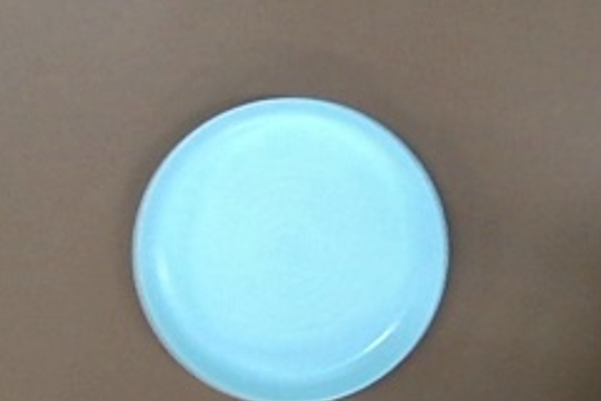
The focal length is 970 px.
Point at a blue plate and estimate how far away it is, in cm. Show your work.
Location: (294, 221)
Opposite edges: (133, 251), (446, 251)
Apparent span = 446 - 133 = 313 px
Actual span ≈ 18.8 cm
Depth = focal length * actual span / apparent span = 970 * 18.8 / 313 = 58.3 cm
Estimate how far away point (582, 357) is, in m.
0.602
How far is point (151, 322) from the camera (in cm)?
58.8
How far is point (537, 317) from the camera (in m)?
0.600
